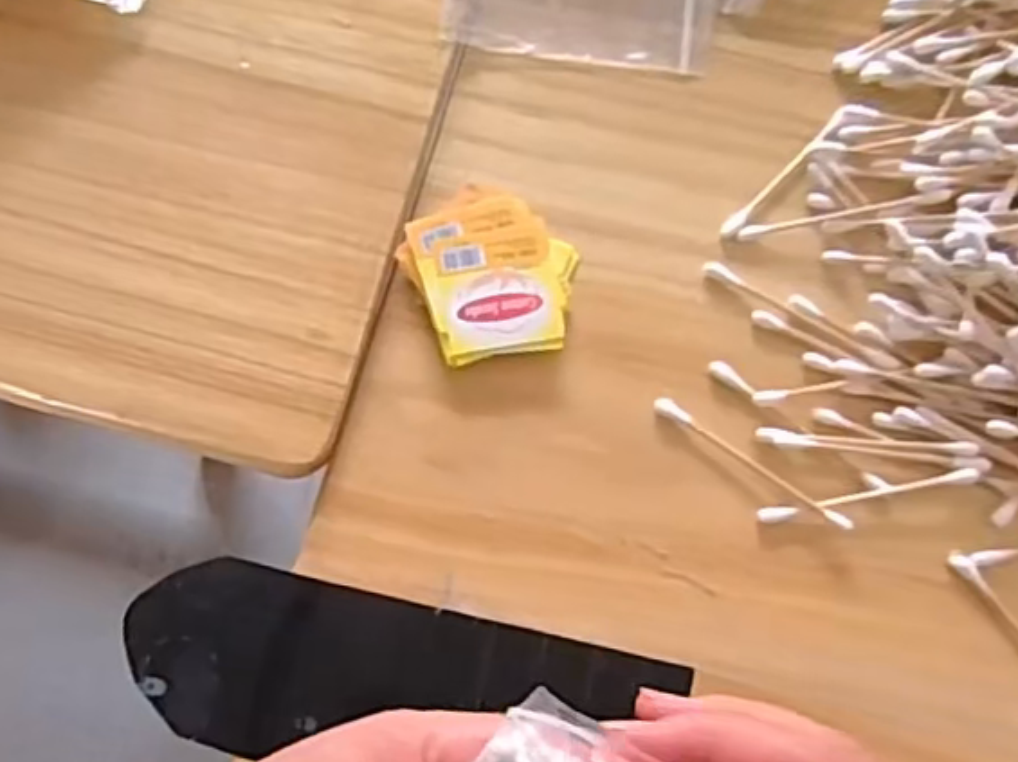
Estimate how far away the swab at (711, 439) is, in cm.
34.2
